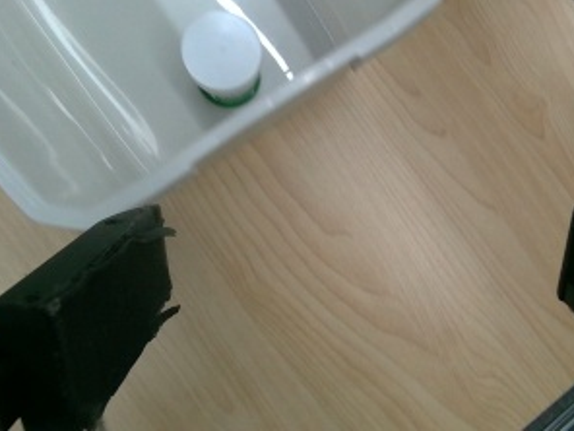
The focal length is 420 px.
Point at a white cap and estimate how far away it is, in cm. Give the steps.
Location: (220, 39)
Edges: (183, 57), (260, 57)
Size in pixels = 260 - 183 = 77 px
True size ≈ 3.8 cm
Distance from the camera = focal length * true size / size in pixels = 420 * 3.8 / 77 = 20.7 cm
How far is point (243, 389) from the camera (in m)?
0.275
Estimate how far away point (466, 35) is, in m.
0.294
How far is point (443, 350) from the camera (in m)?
0.296
